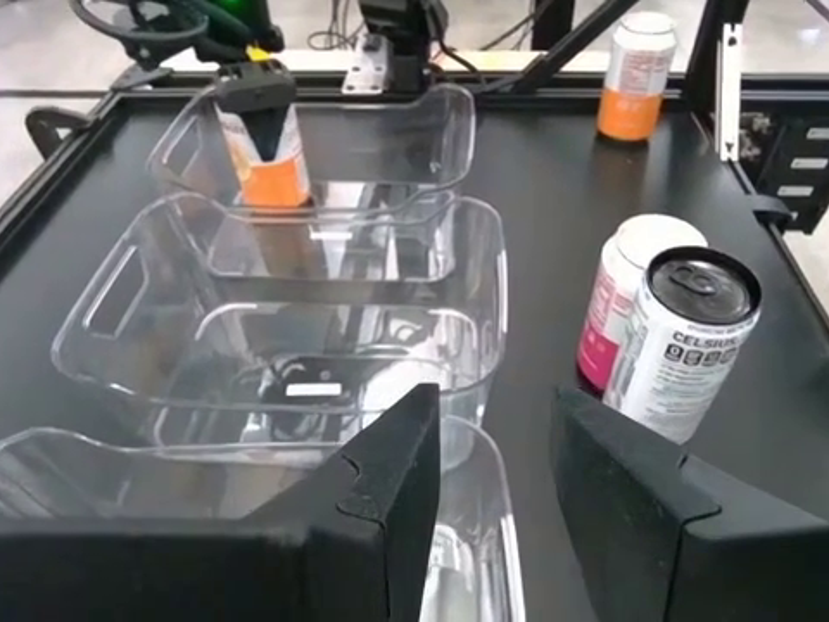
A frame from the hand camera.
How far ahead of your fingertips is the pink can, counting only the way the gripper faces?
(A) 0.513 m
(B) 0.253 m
B
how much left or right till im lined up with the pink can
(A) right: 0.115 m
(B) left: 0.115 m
A
